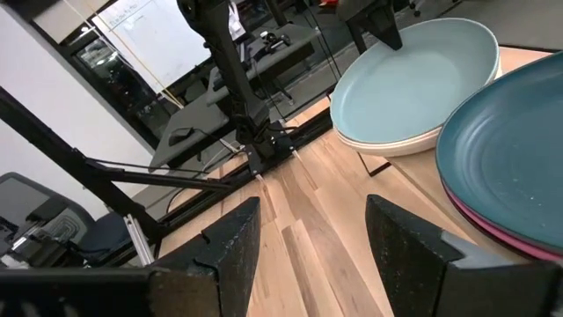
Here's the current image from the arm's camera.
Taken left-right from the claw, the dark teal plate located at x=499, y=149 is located 6.1 in to the right.
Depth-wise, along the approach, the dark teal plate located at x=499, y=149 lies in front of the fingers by 4.5 in.
